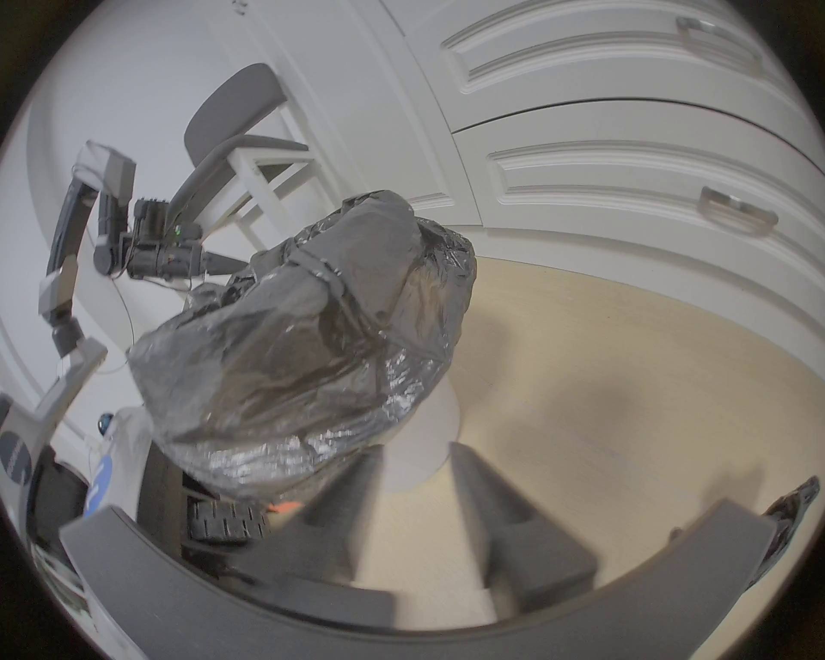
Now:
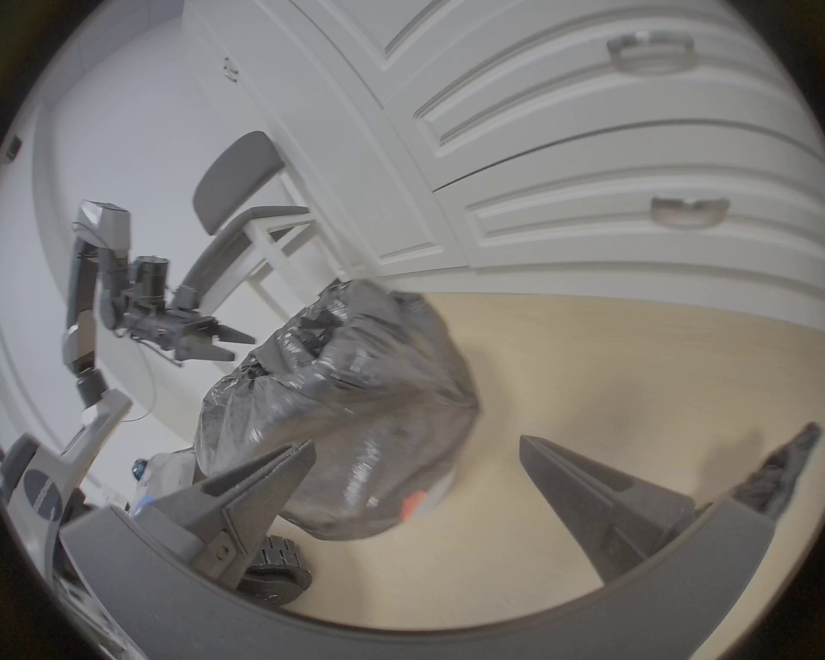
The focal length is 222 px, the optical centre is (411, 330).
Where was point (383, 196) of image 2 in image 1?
[392, 136]
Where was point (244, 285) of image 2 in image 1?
[232, 227]
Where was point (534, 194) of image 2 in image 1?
[571, 152]
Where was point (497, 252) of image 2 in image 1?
[516, 213]
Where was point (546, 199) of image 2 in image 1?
[584, 160]
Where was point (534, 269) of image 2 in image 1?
[554, 238]
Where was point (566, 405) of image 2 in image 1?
[574, 395]
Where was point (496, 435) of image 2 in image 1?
[491, 417]
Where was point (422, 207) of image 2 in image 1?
[437, 151]
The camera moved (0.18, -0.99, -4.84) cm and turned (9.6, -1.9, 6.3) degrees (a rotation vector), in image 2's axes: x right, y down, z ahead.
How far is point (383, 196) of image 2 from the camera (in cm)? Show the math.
In image 1: (392, 136)
Lens distortion: too large to triangulate
Depth ≈ 47.9 cm
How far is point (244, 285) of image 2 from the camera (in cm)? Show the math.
In image 1: (232, 227)
Lens distortion: too large to triangulate
Depth ≈ 73.3 cm
